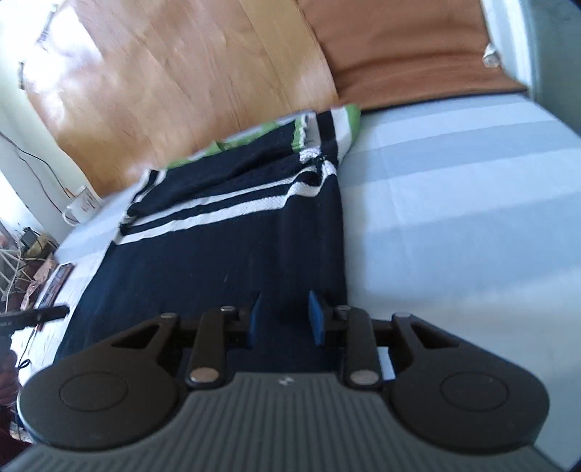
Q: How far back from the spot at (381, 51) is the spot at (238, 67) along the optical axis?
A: around 72 mm
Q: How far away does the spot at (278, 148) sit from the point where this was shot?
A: around 323 mm
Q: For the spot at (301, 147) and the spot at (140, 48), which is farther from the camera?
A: the spot at (140, 48)
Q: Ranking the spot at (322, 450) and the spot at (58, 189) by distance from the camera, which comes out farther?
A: the spot at (58, 189)
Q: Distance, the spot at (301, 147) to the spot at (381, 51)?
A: around 308 mm
